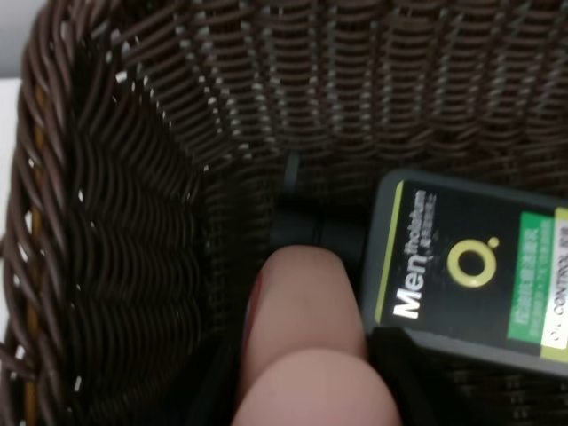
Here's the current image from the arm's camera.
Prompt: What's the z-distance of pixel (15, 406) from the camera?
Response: 0.137 m

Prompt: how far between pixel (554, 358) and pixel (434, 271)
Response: 0.043 m

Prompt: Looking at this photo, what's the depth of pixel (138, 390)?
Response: 0.190 m

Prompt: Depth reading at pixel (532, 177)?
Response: 0.230 m

